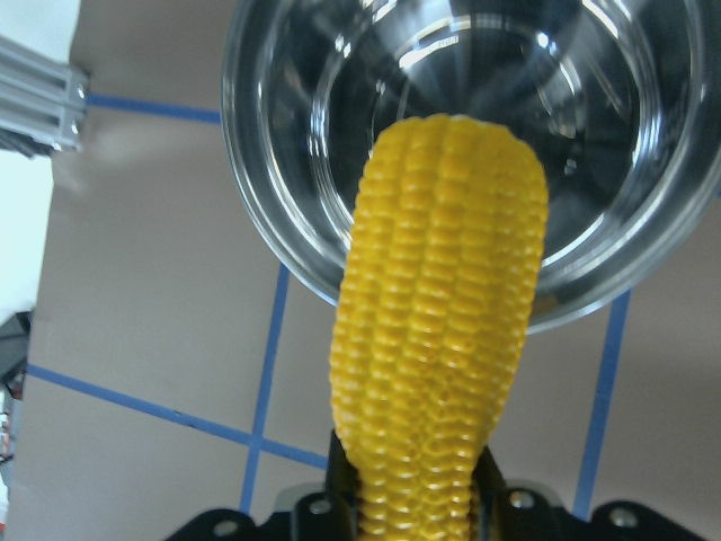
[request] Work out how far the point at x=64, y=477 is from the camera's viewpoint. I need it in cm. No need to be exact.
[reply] 45 centimetres
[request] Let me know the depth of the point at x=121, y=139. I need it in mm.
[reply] 431 millimetres
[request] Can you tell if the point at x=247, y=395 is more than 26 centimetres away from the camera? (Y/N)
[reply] Y
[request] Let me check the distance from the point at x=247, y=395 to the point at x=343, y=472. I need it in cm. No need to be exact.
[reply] 29 centimetres
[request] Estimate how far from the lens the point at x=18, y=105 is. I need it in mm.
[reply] 415 millimetres
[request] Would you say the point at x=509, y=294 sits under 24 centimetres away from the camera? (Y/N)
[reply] Y
